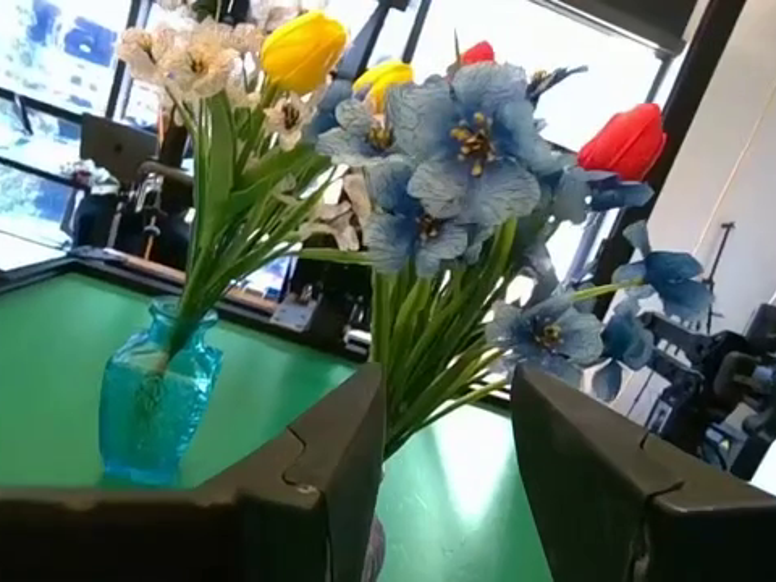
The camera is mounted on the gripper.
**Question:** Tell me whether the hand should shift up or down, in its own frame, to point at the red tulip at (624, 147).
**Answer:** up

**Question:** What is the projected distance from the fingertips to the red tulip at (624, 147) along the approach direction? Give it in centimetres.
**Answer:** 13.8

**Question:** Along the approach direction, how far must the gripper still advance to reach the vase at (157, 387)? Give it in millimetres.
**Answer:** 201

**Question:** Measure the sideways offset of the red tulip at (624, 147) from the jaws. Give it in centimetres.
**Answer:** right by 8.9

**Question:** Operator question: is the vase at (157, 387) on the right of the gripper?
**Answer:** no

